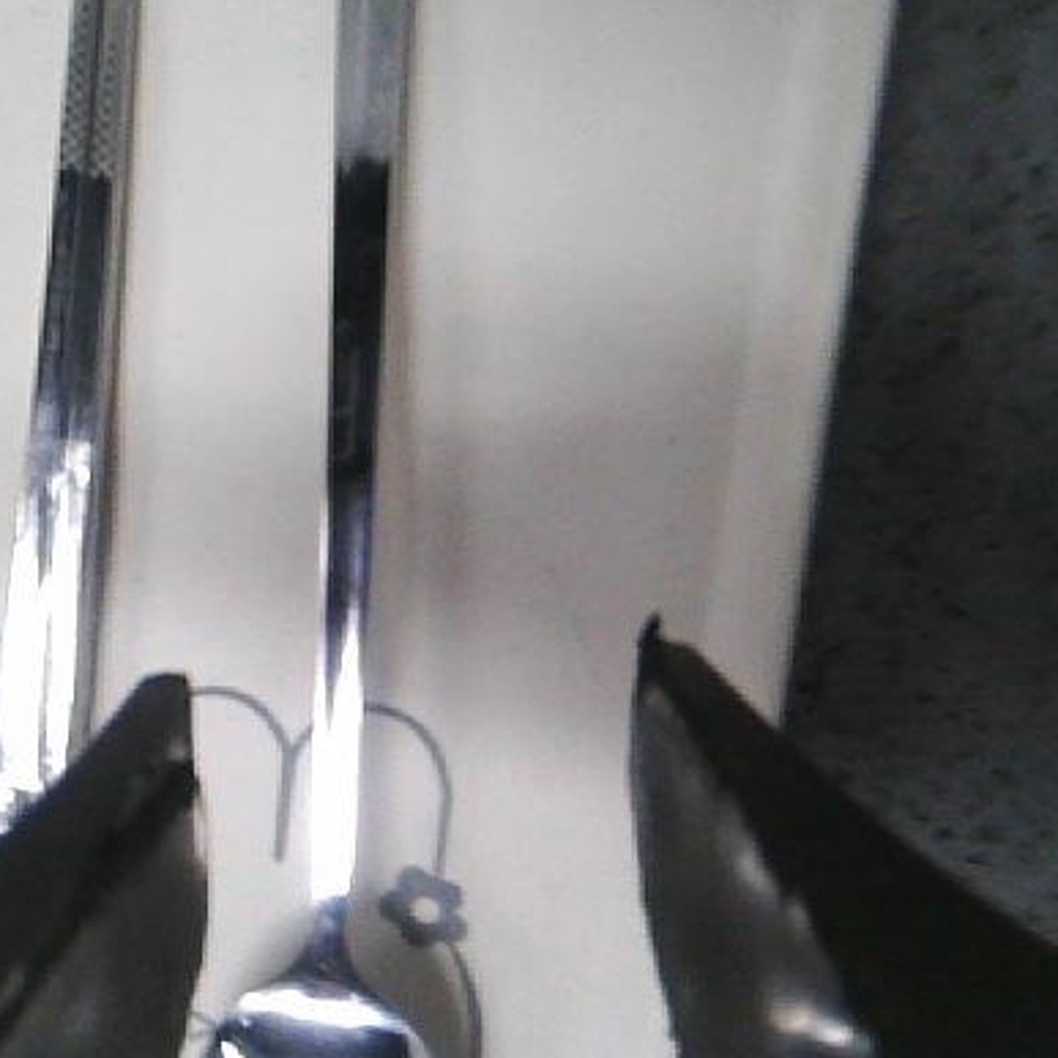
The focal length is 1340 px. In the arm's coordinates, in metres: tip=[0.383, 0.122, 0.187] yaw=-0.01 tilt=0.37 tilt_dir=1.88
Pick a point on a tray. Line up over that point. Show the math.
Tray: pixel (621, 179)
Going straight down, the gripper lands at: (483, 622)
Gap right in the picture ≈ 0.020 m
Gap up in the picture ≈ 0.059 m
Picture right, in the arm's axes = (cos(yaw), sin(yaw)) = (cos(-0.01), sin(-0.01)) = (1.000, -0.010)
Picture up, in the arm's axes = (-sin(yaw), cos(yaw)) = (0.010, 1.000)
Move = gap right * picture right + gap up * picture up = 0.020 * (1.000, -0.010) + 0.059 * (0.010, 1.000) = (0.021, 0.059) m
Target = tip + move = (0.383, 0.122) + (0.021, 0.059) = (0.404, 0.181) m
Length of the move = sqrt(0.021^2 + 0.059^2) = 0.063 m
Lined up before moving (within 0.02 m)? 0.063 >= 0.02, so no
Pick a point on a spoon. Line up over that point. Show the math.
Spoon: pixel (356, 261)
Going straight down, the gripper lands at: (483, 622)
Gap right in the picture ≈ -0.014 m
Gap up in the picture ≈ 0.050 m
Picture right, in the arm's axes = (cos(yaw), sin(yaw)) = (cos(-0.01), sin(-0.01)) = (1.000, -0.010)
Picture up, in the arm's axes = (-sin(yaw), cos(yaw)) = (0.010, 1.000)
Move = gap right * picture right + gap up * picture up = -0.014 * (1.000, -0.010) + 0.050 * (0.010, 1.000) = (-0.013, 0.050) m
Target = tip + move = (0.383, 0.122) + (-0.013, 0.050) = (0.370, 0.172) m
Length of the move = sqrt((-0.013)^2 + 0.050^2) = 0.052 m
Lined up before moving (within 0.02 m)? 0.052 >= 0.02, so no
